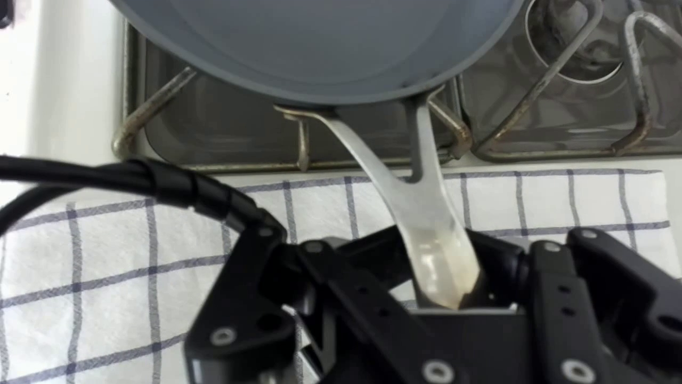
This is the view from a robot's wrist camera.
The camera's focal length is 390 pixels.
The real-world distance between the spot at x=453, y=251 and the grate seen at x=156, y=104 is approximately 17.0 cm.
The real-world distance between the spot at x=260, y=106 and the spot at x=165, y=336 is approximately 15.0 cm.
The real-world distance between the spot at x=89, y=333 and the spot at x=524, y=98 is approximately 27.7 cm.
